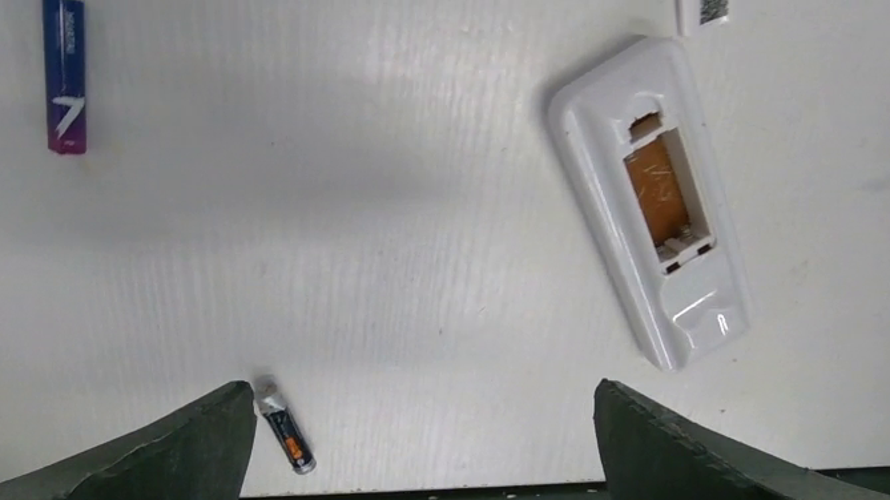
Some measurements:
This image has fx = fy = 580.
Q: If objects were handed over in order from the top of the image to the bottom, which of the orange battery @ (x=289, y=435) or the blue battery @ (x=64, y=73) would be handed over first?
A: the blue battery
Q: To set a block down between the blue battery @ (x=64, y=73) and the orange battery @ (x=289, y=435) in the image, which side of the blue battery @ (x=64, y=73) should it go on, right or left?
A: right
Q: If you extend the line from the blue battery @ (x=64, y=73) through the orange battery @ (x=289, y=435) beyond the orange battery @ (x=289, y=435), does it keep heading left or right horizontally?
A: right
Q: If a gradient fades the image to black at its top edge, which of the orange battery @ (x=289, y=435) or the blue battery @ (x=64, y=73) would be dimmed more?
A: the blue battery
